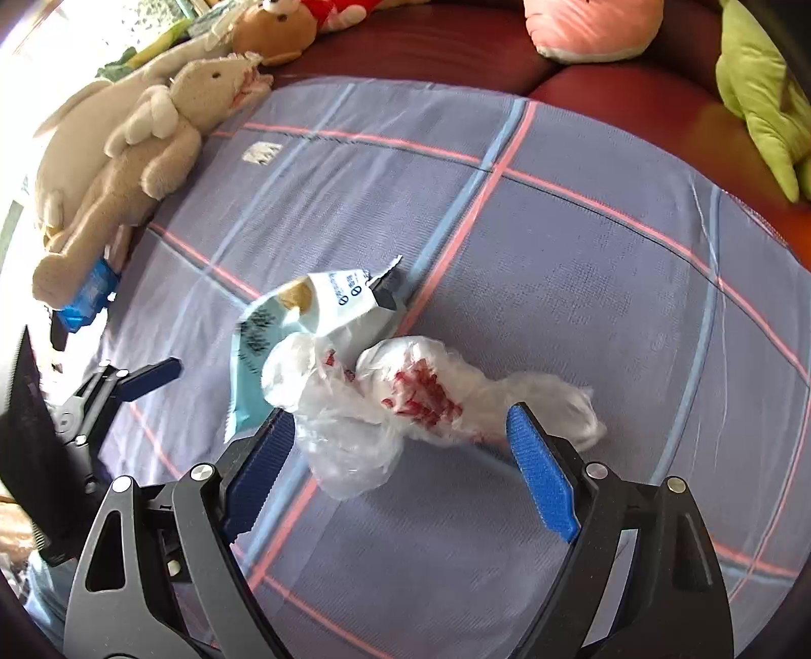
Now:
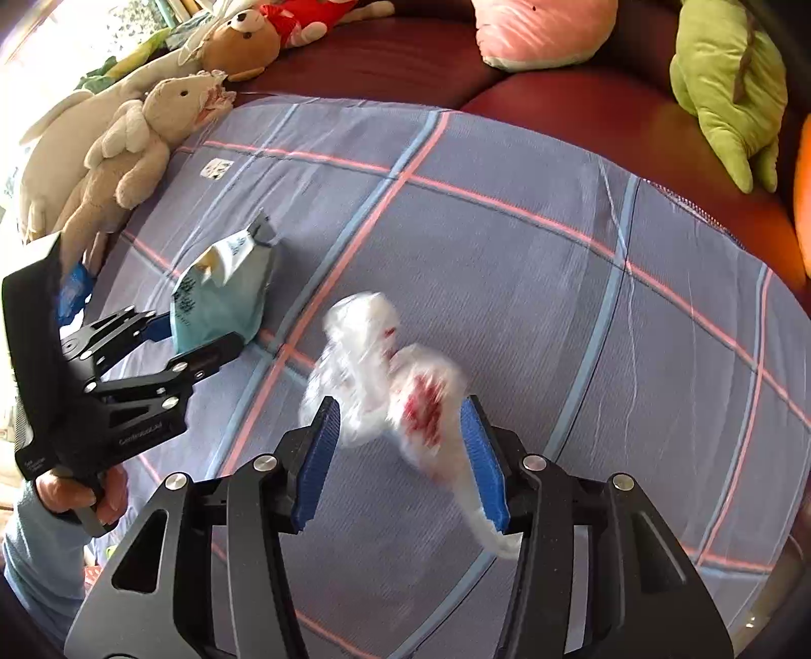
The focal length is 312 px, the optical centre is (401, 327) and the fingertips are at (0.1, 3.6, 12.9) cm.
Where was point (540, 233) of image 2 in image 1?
[643, 243]
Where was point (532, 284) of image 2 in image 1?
[642, 295]
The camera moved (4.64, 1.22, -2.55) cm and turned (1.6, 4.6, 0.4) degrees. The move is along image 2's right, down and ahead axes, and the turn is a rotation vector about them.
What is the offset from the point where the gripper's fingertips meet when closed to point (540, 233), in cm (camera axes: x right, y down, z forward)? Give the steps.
Match in image 1: (643, 243)
Lens distortion: too large to triangulate
Estimated depth ≈ 18.0 cm
Right of the camera ≈ 8.9 cm
Down from the camera ≈ -6.0 cm
From the fingertips = (right, down, depth) - fingertips = (8.9, -6.0, 18.0) - (0.1, 3.6, 12.9) = (8.8, -9.6, 5.1) cm
If I closed now, would that point be between the fingertips? no
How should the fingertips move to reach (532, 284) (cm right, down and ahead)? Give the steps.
Match in image 1: (642, 295)
Lens distortion: too large to triangulate
Estimated depth ≈ 17.2 cm
Right of the camera ≈ 7.8 cm
Down from the camera ≈ -2.5 cm
From the fingertips = (right, down, depth) - fingertips = (7.8, -2.5, 17.2) - (0.1, 3.6, 12.9) = (7.7, -6.1, 4.3) cm
If I closed now, would that point be between the fingertips? no
